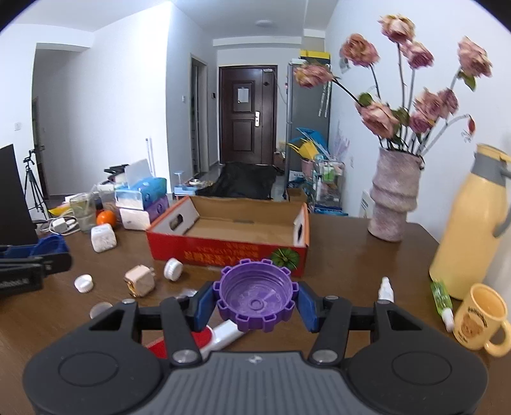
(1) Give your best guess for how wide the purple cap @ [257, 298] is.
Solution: 0.043 m
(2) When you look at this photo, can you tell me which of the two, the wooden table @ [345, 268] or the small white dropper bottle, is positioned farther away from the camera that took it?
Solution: The wooden table
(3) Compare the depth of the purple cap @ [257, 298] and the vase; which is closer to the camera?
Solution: The purple cap
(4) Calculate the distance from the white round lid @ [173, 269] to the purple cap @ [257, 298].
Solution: 0.315 m
